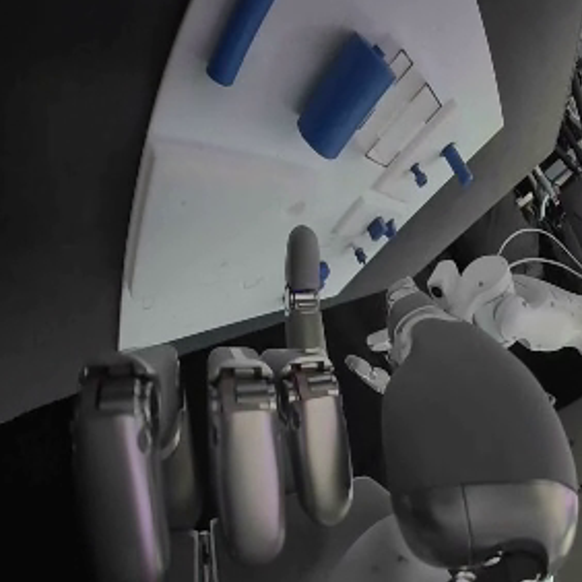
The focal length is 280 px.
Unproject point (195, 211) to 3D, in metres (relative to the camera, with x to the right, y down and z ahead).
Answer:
(-0.063, -0.041, 0.176)

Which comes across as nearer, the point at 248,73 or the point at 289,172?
the point at 248,73

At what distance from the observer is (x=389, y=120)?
0.596ft

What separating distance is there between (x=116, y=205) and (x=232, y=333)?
257mm

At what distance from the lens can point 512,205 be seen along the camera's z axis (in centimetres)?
105.5

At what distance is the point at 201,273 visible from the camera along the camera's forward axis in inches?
8.99

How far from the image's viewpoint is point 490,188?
49.3 centimetres

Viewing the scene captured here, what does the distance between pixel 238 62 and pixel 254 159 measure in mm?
70

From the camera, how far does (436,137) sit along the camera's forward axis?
23.9 centimetres

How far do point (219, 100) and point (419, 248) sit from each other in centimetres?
56.1

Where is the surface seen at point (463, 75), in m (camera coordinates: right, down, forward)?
(0.144, -0.161, 0.186)

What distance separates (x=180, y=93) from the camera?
12.2cm

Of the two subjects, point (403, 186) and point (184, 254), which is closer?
point (184, 254)

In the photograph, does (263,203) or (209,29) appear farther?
(263,203)

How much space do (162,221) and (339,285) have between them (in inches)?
14.10

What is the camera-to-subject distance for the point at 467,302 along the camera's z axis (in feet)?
1.010

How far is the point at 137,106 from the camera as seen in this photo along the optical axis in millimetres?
118

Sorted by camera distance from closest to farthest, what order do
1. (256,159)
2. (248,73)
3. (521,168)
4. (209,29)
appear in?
(209,29)
(248,73)
(256,159)
(521,168)

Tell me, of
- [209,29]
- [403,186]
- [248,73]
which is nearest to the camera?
[209,29]

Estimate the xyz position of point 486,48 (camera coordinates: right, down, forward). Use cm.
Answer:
(15.7, -17.8, 16.6)

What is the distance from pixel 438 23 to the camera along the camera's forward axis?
13.9 centimetres

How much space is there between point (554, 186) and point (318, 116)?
168.1 centimetres

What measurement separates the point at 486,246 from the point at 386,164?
1.254 m
